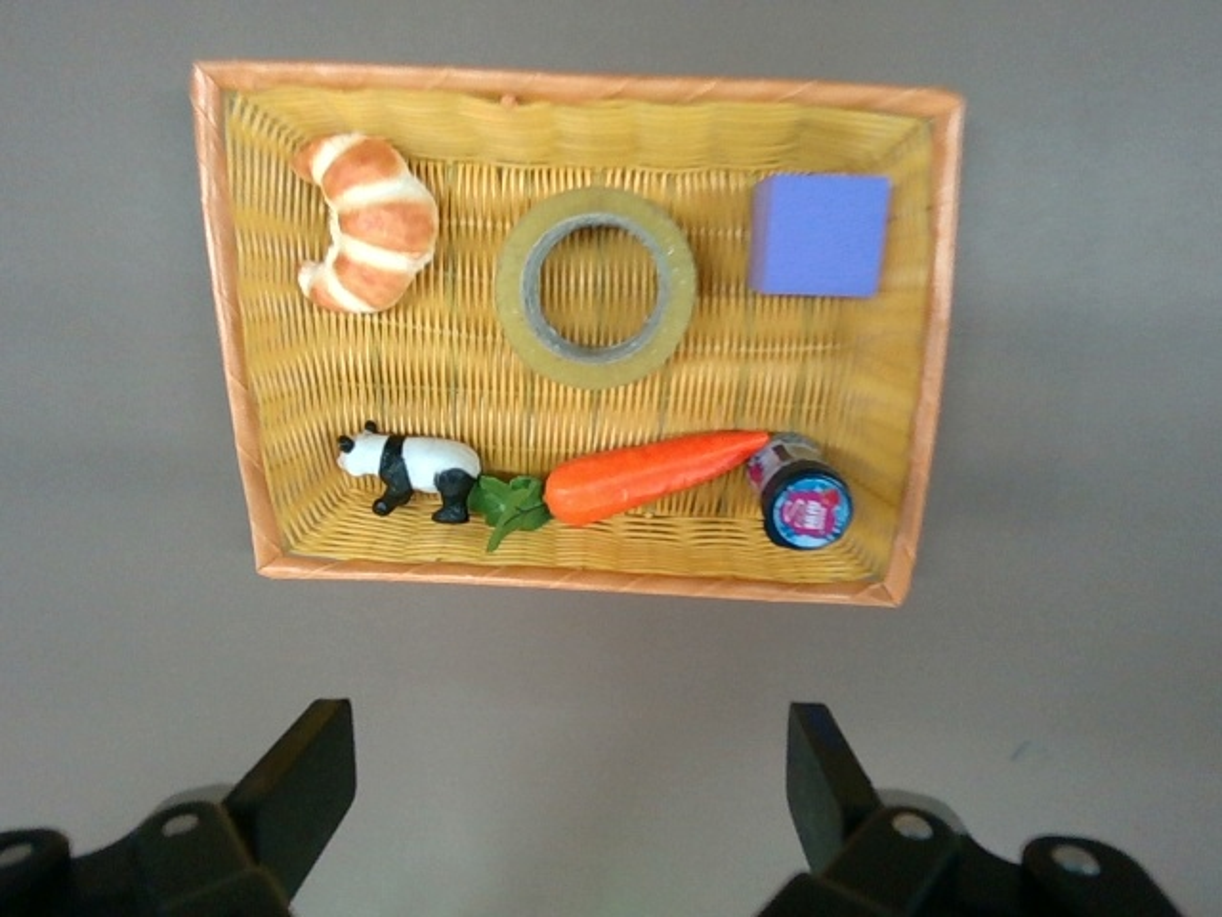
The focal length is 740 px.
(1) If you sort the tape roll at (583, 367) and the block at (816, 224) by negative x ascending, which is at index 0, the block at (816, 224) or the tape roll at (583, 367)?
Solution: The block.
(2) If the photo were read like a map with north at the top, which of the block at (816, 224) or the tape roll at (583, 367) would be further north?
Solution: The block.
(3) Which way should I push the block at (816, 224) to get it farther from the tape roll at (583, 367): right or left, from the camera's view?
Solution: Right.
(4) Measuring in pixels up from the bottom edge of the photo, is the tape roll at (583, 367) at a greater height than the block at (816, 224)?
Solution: No.
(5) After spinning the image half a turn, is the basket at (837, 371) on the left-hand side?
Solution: Yes.
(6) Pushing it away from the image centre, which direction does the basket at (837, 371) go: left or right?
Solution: Right.
